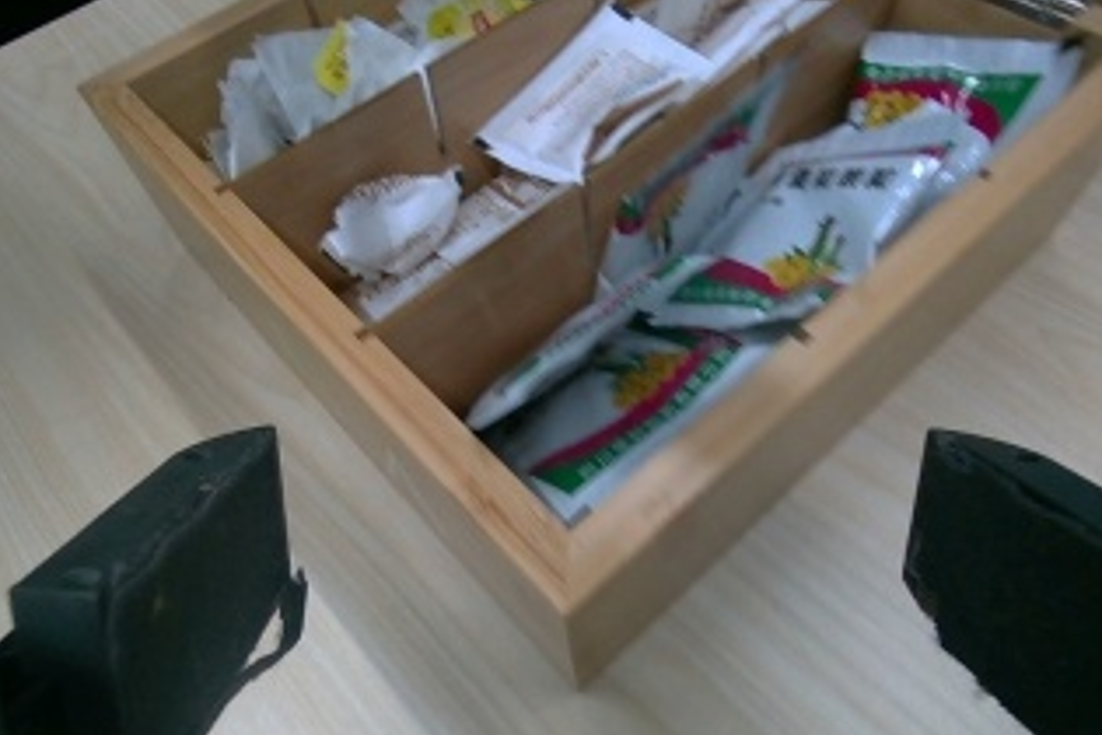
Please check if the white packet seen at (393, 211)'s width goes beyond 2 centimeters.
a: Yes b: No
a
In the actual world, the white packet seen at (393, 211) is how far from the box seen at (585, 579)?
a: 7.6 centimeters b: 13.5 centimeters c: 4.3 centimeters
b
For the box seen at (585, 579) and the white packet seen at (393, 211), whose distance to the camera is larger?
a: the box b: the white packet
b
